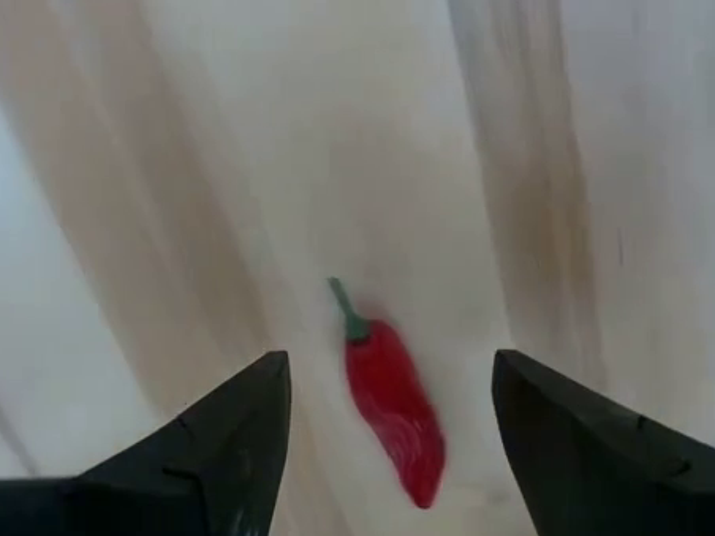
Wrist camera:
1. How far off is the red chili at <389, 396> from the fingertips in each gripper direction? Use centimetres.
0.1 cm left, 0.8 cm down, 0.3 cm forward
